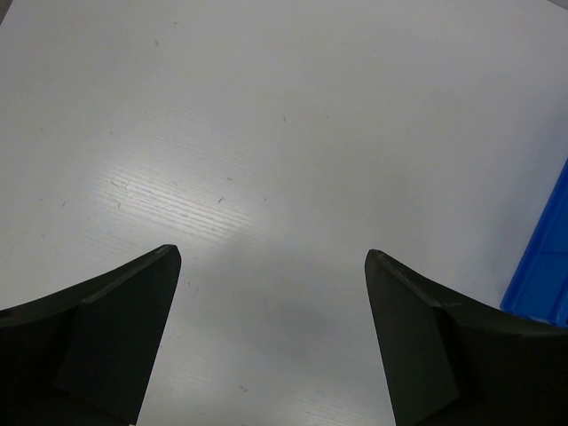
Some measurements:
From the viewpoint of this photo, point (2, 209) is 0.361 m away.
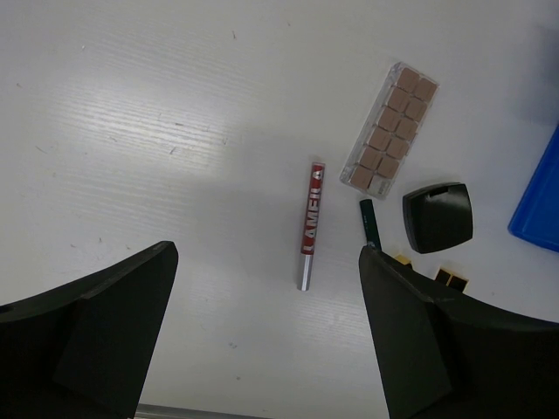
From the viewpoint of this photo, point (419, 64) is 0.340 m away.
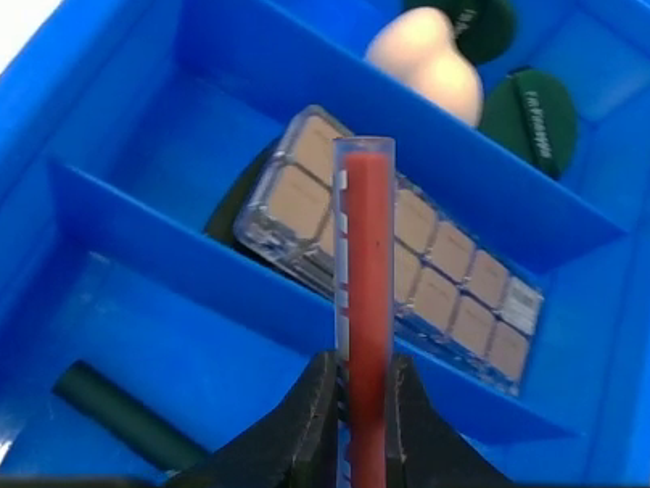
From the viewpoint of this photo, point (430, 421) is 0.098 m away.
